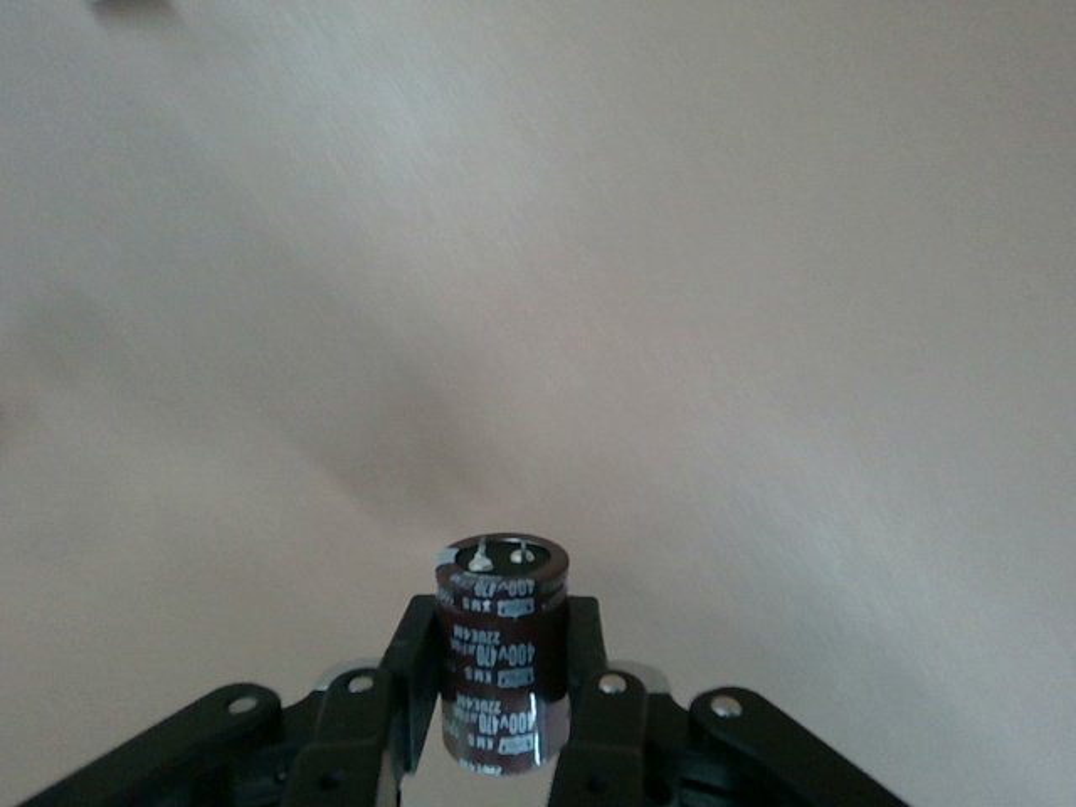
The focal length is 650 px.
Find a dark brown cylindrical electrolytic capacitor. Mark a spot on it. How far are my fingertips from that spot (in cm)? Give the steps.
Where the fingertips would meet: pixel (502, 657), depth ≈ 16.4 cm
Dark brown cylindrical electrolytic capacitor: pixel (501, 592), depth ≈ 13.3 cm
Forward = object depth - fingertip depth = 13.3 - 16.4 = -3.1 cm
Right of the fingertips ≈ 0.2 cm
Down from the fingertips ≈ -2.5 cm
Total distance = √(forward² + right² + down²) = √((-3.1)² + 0.2² + (-2.5)²) = 4.0 cm
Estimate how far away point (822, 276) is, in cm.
22.1
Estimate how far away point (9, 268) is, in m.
0.222
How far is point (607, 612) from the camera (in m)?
0.239
